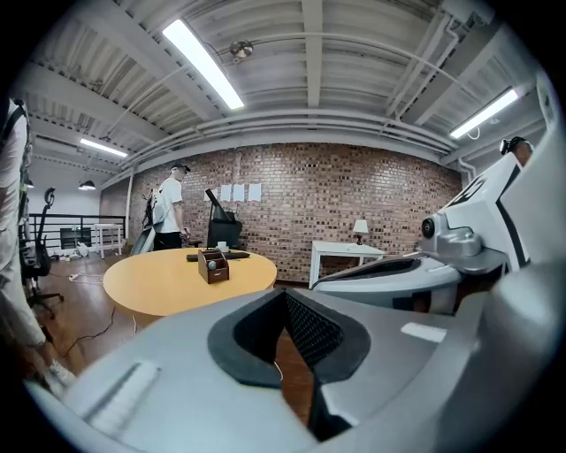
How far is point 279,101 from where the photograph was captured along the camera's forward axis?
172.1 centimetres

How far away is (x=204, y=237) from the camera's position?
2381 millimetres

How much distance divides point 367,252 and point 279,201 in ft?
4.81

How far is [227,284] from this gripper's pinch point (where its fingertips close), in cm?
52.9

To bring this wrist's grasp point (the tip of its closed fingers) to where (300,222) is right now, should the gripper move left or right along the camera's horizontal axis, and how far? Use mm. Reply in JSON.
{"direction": "right", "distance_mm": 266}

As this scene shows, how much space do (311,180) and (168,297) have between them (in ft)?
7.07

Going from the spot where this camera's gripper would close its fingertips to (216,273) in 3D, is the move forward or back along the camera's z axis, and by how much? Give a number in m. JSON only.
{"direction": "forward", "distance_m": 0.425}

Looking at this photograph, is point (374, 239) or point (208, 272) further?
point (374, 239)

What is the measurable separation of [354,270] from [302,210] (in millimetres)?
2009

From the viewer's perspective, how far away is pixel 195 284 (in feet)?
1.58

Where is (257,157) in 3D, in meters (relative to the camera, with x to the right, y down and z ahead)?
(-0.445, -1.193, 2.203)

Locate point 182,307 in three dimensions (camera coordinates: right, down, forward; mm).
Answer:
(-316, 261, 322)

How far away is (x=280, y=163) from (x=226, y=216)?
151.4 cm

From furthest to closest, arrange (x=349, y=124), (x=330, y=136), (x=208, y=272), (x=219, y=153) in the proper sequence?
1. (x=219, y=153)
2. (x=330, y=136)
3. (x=349, y=124)
4. (x=208, y=272)

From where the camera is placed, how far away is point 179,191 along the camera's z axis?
52.18 inches

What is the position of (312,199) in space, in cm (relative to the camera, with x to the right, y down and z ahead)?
(47.1, -40.4, 206.3)

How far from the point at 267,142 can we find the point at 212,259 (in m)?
2.29

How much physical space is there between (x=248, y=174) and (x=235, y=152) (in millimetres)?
575

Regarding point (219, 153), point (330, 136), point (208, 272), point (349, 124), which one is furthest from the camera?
point (219, 153)

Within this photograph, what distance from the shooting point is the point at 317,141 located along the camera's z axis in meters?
2.05

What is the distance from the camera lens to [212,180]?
92.24 inches

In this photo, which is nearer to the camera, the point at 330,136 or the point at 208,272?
the point at 208,272

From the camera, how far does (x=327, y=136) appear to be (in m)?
2.02

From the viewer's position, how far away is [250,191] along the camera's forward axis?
221.8 centimetres

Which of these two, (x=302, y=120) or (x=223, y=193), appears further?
(x=223, y=193)

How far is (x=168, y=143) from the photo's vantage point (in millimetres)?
2085

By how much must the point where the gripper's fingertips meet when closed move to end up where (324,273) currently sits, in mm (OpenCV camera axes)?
(659, 740, 1925)
